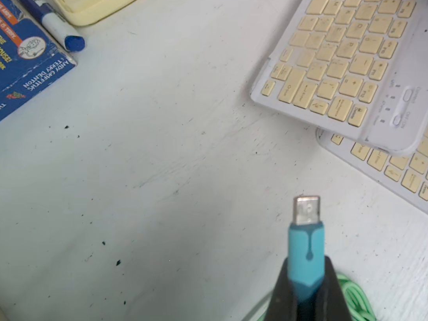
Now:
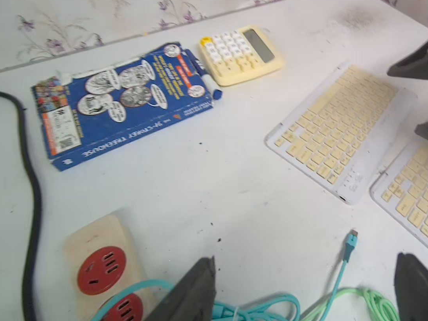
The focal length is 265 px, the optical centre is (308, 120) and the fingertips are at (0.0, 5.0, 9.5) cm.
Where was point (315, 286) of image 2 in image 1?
[257, 287]
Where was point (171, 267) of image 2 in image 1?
[56, 319]
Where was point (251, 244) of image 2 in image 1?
[165, 256]
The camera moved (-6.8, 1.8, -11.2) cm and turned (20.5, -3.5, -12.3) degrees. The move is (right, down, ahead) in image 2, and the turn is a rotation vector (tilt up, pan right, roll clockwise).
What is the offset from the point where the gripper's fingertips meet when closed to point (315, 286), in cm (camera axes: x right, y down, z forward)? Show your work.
In image 1: (257, 287)
Lens distortion: small
Corrected for the turn = (257, 287) rotated by (-20.5, 3.5, 12.3) degrees = (199, 440)
Parallax in y = 440 - 286 = 154 px
Pixels from centre = 440 - 120 = 320 px
Depth = (focal length * move down - pixels from centre * move ahead) / parallax = (265 * 1.8 - 320 * (-11.2)) / 154 = (477 - (-3584)) / 154 = 4061 / 154 = 26.4 cm
Right of the camera: about 0.7 cm
Down from the camera: about 15.5 cm
Offset = (right, down, depth) - fingertips = (0.7, 15.5, 26.4) - (0.0, 5.0, 9.5) = (0.7, 10.5, 16.9) cm
Is that point where the fingertips would close? no
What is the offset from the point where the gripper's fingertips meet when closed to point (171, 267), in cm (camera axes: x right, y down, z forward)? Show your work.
In image 1: (56, 319)
Lens distortion: small
Corrected for the turn = (56, 319) rotated by (-20.5, 3.5, 12.3) degrees = (-60, 413)
Parallax in x = -60 - 171 = -231 px
Pixels from centre = -60 - 308 = -368 px
Depth = (focal length * move right - pixels from centre * move ahead) / parallax = (265 * (-6.8) - (-368) * (-11.2)) / (-231) = (-1802 - 4121.6) / (-231) = -5923.6 / (-231) = 25.6 cm
Right of the camera: about -13.3 cm
Down from the camera: about 13.4 cm
Offset = (right, down, depth) - fingertips = (-13.3, 13.4, 25.6) - (0.0, 5.0, 9.5) = (-13.3, 8.4, 16.1) cm
Is that point where the fingertips would close? no
